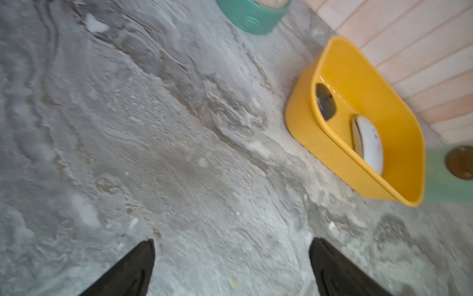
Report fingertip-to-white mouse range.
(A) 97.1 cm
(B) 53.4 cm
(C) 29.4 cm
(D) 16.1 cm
C
